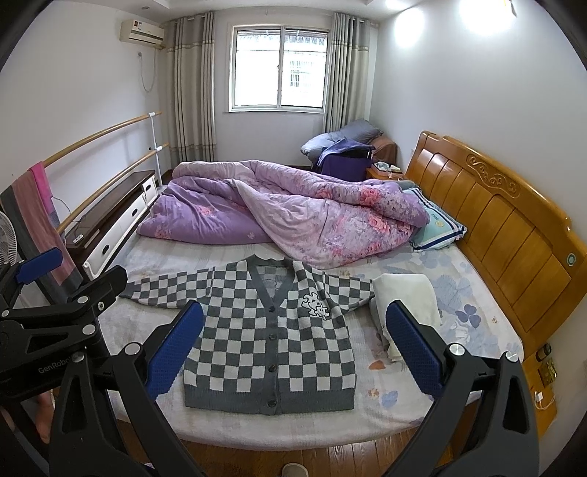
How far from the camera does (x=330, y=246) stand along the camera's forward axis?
1061 millimetres

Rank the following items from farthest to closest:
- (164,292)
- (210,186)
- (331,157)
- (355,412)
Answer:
(331,157)
(210,186)
(164,292)
(355,412)

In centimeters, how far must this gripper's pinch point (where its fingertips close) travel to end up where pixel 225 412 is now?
63.5

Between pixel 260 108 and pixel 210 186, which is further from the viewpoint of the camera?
pixel 260 108

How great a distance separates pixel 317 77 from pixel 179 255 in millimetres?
3130

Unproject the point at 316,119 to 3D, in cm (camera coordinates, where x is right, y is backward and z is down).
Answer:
(34.4, -297.9, -174.0)

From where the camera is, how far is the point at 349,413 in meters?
0.52

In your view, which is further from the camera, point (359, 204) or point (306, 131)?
point (306, 131)

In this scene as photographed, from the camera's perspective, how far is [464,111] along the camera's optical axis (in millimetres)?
1110

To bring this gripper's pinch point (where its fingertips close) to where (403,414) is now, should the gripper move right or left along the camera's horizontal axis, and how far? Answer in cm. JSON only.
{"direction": "right", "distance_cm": 35.2}

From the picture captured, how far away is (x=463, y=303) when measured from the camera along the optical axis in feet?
2.76

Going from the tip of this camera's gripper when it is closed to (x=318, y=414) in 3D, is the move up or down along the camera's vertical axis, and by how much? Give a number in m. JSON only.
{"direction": "down", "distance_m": 0.483}

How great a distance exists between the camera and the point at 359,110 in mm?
2852

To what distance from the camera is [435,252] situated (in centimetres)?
114.0

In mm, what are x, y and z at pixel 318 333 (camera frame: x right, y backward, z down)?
(89, -732, 329)

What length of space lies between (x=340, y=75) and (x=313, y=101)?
60.4 cm

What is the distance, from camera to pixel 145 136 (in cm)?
234.5

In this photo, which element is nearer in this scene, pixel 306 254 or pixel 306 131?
pixel 306 254

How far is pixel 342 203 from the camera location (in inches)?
48.59

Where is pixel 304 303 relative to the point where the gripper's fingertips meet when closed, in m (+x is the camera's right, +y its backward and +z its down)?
(0.043, -0.719, 0.214)

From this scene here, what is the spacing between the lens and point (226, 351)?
67.2 cm

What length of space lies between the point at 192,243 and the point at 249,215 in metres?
0.34

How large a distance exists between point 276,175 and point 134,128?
6.977ft

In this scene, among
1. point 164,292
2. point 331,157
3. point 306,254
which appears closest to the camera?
point 164,292

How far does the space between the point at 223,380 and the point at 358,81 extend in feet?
11.73

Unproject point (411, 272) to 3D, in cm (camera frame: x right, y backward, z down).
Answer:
(60.2, -103.0, 17.2)

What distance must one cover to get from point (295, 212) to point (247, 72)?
2.80 m
